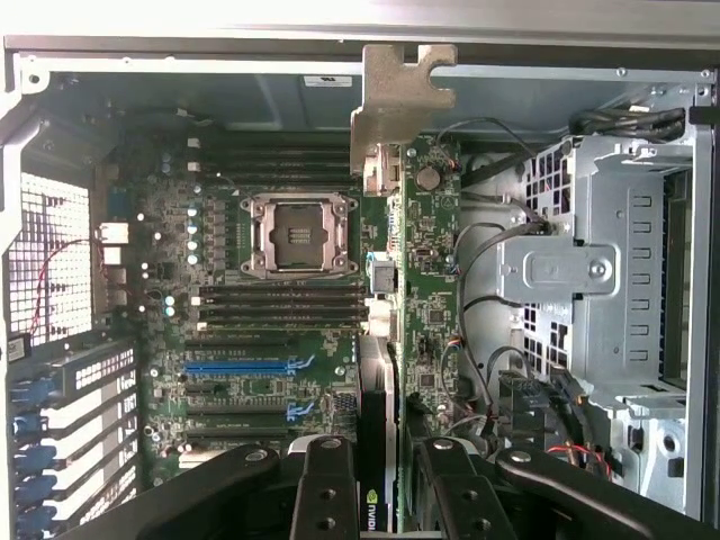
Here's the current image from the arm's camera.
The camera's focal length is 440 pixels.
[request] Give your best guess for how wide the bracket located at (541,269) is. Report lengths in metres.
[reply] 0.048 m
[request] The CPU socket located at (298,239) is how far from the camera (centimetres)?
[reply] 38.9 cm
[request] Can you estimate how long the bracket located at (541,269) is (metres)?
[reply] 0.085 m
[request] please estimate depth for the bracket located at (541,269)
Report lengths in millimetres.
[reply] 320 mm
